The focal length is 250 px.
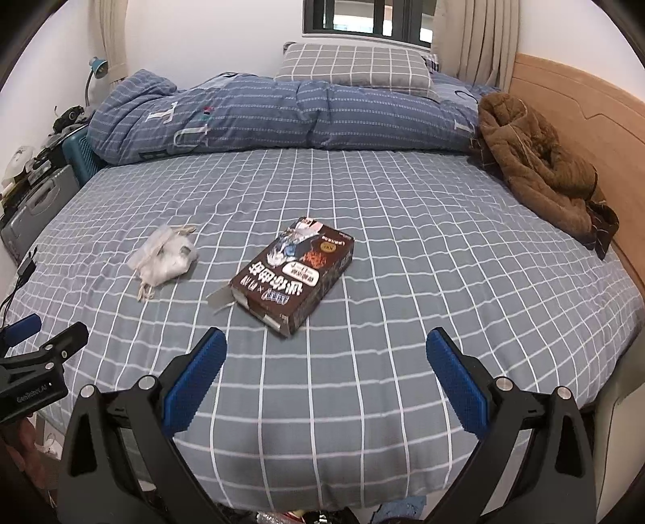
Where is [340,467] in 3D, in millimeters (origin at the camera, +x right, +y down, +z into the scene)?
(11, 191, 174)

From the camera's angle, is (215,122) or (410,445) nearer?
(410,445)

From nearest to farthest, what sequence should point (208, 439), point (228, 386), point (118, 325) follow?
1. point (208, 439)
2. point (228, 386)
3. point (118, 325)

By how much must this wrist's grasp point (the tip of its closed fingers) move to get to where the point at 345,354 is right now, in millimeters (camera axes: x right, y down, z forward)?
(17, 63, 131)

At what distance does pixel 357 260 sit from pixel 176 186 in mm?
536

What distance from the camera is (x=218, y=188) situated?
0.545 m

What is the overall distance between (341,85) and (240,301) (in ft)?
2.696

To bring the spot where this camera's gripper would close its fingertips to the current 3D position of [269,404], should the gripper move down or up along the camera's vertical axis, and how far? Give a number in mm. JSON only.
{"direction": "down", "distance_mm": 101}

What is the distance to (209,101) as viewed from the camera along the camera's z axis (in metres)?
0.623

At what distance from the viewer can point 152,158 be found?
2.394ft

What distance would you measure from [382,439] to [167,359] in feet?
0.840

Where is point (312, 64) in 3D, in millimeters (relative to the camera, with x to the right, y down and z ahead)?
(-63, -769, 738)

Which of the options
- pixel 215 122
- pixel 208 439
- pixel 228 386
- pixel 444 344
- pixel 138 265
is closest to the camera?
pixel 444 344

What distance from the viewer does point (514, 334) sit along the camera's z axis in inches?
10.47

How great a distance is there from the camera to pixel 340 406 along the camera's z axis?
215 mm

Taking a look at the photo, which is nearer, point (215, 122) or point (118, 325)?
point (118, 325)

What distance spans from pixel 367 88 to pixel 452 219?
563mm

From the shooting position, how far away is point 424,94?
68.6 cm

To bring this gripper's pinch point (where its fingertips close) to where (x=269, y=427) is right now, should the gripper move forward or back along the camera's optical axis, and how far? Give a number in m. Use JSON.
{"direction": "forward", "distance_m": 0.063}

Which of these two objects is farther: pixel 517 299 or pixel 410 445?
pixel 517 299

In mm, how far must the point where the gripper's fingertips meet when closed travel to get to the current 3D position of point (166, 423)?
93

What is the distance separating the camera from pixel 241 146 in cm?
72.0

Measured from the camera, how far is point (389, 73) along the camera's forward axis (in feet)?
2.251

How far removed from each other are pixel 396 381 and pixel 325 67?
100.3 centimetres

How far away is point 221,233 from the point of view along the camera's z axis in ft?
1.335

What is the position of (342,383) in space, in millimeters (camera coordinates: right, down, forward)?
(15, 123, 234)

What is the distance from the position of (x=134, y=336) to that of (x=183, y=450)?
0.565 feet
